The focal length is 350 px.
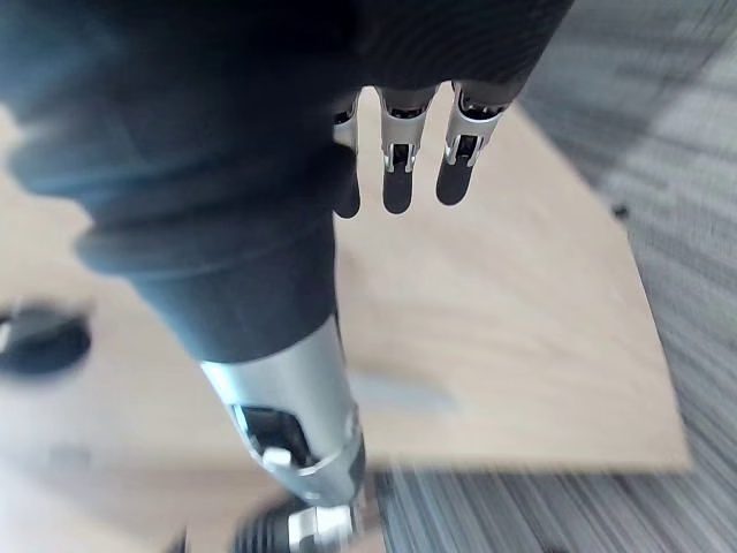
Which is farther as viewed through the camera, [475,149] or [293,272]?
[475,149]

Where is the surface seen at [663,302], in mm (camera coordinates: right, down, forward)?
(571, 25, 647)

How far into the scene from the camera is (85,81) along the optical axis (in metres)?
0.037

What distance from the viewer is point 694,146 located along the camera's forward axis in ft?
2.188

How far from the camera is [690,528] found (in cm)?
51.5

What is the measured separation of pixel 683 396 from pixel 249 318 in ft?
2.582

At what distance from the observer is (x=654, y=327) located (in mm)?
617

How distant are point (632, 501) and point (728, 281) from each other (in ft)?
1.338

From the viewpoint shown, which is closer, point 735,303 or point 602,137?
point 735,303

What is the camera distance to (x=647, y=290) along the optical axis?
672 mm

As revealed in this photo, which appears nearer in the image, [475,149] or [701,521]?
[475,149]

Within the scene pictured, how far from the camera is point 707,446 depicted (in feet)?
1.756

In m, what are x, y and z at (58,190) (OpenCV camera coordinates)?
(-0.041, -0.014, 0.048)

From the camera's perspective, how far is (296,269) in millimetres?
66

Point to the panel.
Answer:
(519, 324)

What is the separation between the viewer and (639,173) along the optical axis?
74.3cm

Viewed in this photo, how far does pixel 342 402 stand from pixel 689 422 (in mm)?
733

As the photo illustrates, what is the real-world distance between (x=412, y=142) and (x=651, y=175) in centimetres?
85.7
